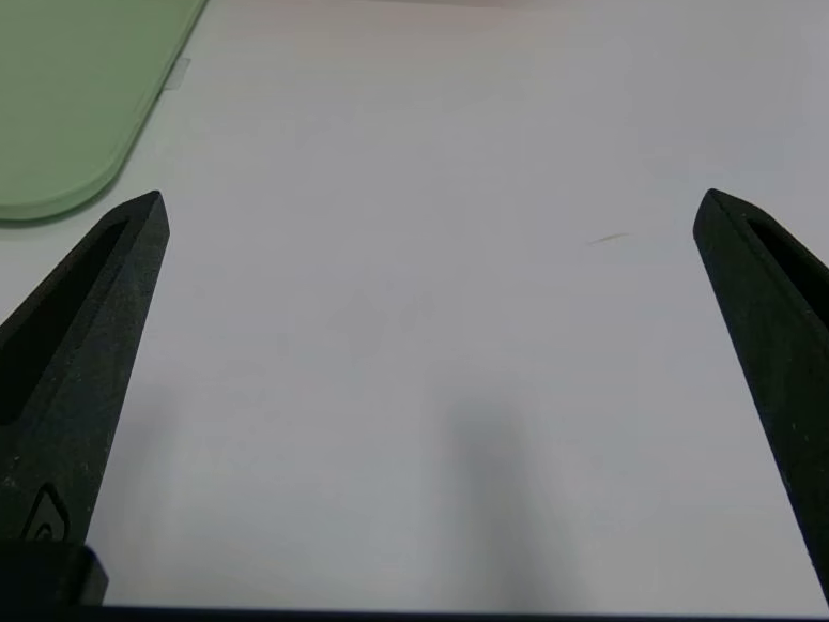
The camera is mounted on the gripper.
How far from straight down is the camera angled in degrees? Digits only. 41
